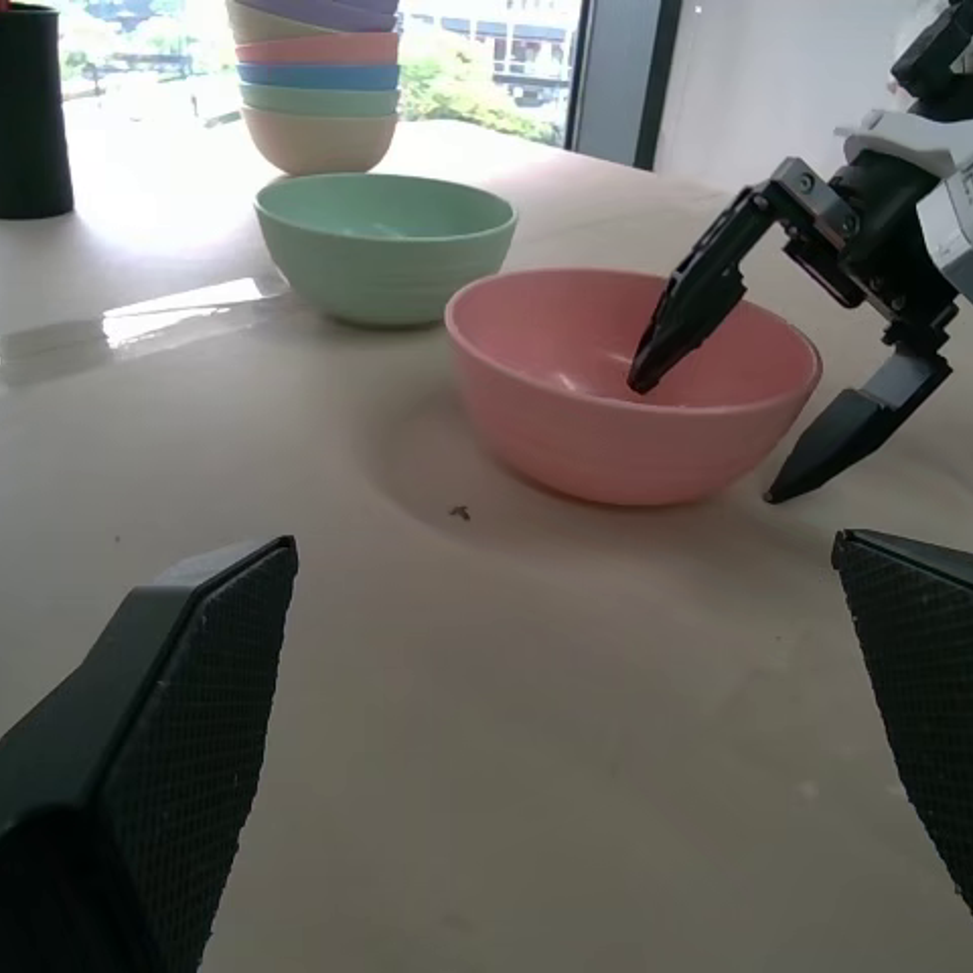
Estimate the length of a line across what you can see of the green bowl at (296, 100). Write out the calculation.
True span ≈ 11.5 cm
Endpoints: (243, 97), (395, 106)
Span in the image = √((395 − 243)² + (106 − 97)²) = 152 px
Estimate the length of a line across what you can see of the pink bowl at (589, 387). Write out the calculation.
True span ≈ 11.2 cm
Endpoints: (461, 387), (815, 387)
Span in the image = 815 − 461 = 354 px
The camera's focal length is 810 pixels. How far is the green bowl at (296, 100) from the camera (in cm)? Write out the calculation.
Distance from the camera = focal length × true span ÷ span in the image = 810 × 11.5 ÷ 152 = 61.3 cm
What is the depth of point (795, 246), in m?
0.283
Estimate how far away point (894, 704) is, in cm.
8.9
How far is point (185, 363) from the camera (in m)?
0.359
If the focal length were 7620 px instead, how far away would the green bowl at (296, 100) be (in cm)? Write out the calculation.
Distance from the camera = focal length × true span ÷ span in the image = 7620 × 11.5 ÷ 152 = 576.5 cm
